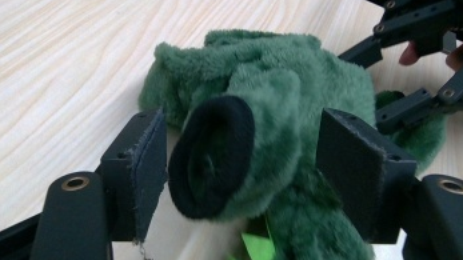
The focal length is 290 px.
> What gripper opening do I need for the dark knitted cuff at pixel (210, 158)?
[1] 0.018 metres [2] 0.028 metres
2
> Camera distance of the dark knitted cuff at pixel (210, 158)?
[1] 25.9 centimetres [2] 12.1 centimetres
2
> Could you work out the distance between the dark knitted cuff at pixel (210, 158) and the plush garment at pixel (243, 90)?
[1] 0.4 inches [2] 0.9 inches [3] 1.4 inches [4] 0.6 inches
3
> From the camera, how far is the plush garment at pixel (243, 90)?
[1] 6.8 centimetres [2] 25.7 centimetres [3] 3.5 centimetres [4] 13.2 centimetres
4
